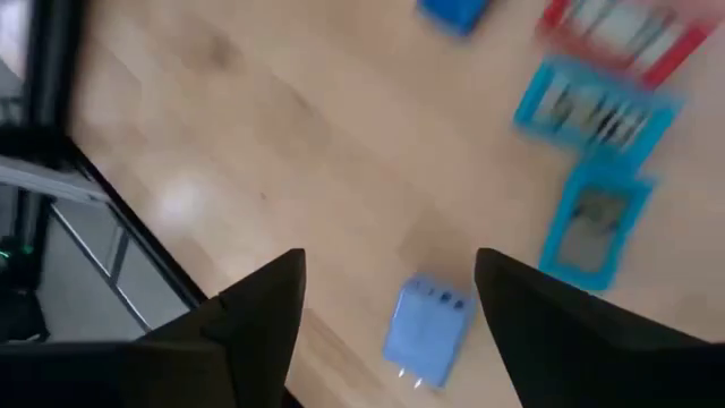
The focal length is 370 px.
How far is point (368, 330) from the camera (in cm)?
27.9
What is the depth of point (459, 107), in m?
0.217
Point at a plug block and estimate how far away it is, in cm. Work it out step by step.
Location: (429, 332)
Endpoints: (410, 372), (443, 284)
Size in pixels = sqrt((443 - 410)**2 + (372 - 284)**2) = 94 px
True size ~ 6.1 cm
Depth = focal length * true size / size in pixels = 370 * 6.1 / 94 = 24.0 cm
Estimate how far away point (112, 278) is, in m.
2.172
